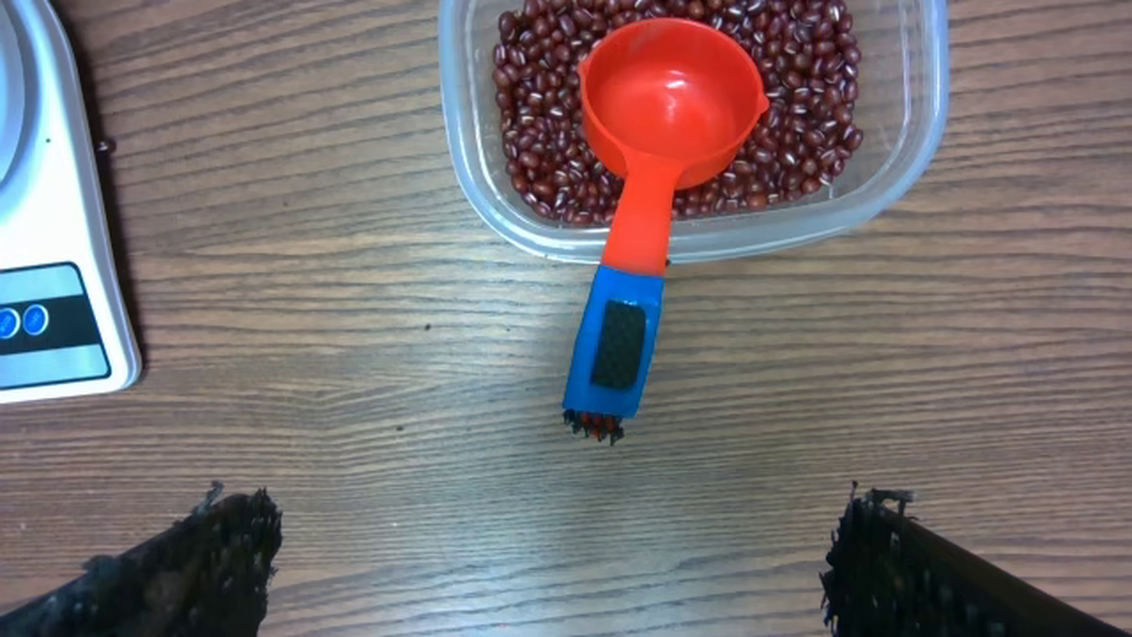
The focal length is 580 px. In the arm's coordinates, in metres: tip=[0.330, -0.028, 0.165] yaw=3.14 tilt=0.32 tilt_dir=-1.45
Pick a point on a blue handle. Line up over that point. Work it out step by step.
Blue handle: pixel (627, 289)
Going straight down, the gripper lands at: (572, 406)
Error right in the image ≈ 0.016 m
Error up in the image ≈ 0.034 m
Image right, in the arm's axes = (cos(yaw), sin(yaw)) = (cos(3.14), sin(3.14)) = (-1.000, 0.002)
Image up, in the arm's axes = (-sin(yaw), cos(yaw)) = (-0.002, -1.000)
Move = error right · image right + error up · image up = 0.016 · (-1.000, 0.002) + 0.034 · (-0.002, -1.000) = (-0.016, -0.034) m
New position = tip + move = (0.330, -0.028) + (-0.016, -0.034) = (0.314, -0.062) m
Length of the move = √((-0.016)² + (-0.034)²) = 0.038 m
Lined up before moving (within 0.02 m)? 0.038 ≥ 0.02, so no
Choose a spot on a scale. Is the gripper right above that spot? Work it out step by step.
Scale: pixel (68, 345)
Going straight down, the gripper lands at: (572, 406)
Error right in the image ≈ -0.237 m
Error up in the image ≈ 0.002 m
Image right, in the arm's axes = (cos(yaw), sin(yaw)) = (cos(3.14), sin(3.14)) = (-1.000, 0.002)
Image up, in the arm's axes = (-sin(yaw), cos(yaw)) = (-0.002, -1.000)
Move = error right · image right + error up · image up = -0.237 · (-1.000, 0.002) + 0.002 · (-0.002, -1.000) = (0.237, -0.002) m
New position = tip + move = (0.330, -0.028) + (0.237, -0.002) = (0.567, -0.030) m
Length of the move = √(0.237² + (-0.002)²) = 0.237 m
Lined up (within 0.02 m)? 0.237 ≥ 0.02, so no
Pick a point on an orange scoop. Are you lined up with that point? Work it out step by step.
Orange scoop: pixel (674, 98)
Going straight down, the gripper lands at: (572, 406)
Error right in the image ≈ 0.037 m
Error up in the image ≈ 0.106 m
Image right, in the arm's axes = (cos(yaw), sin(yaw)) = (cos(3.14), sin(3.14)) = (-1.000, 0.002)
Image up, in the arm's axes = (-sin(yaw), cos(yaw)) = (-0.002, -1.000)
Move = error right · image right + error up · image up = 0.037 · (-1.000, 0.002) + 0.106 · (-0.002, -1.000) = (-0.037, -0.106) m
New position = tip + move = (0.330, -0.028) + (-0.037, -0.106) = (0.293, -0.134) m
Length of the move = √((-0.037)² + (-0.106)²) = 0.112 m
Lined up (within 0.02 m)? 0.112 ≥ 0.02, so no
